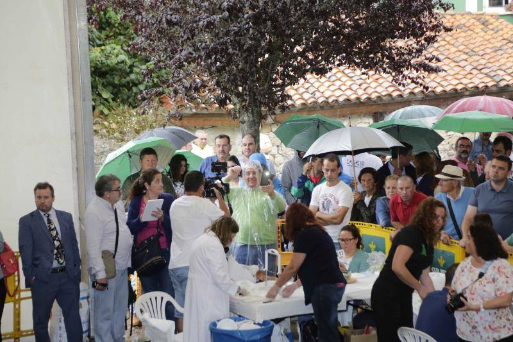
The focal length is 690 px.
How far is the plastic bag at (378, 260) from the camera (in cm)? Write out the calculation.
Edge pixels: (376, 251), (376, 273)
Physical span ≈ 24.4 cm
Apparent span = 273 - 251 = 22 px
Depth = focal length * physical span / apparent span = 690 * 24.4 / 22 = 765.3 cm
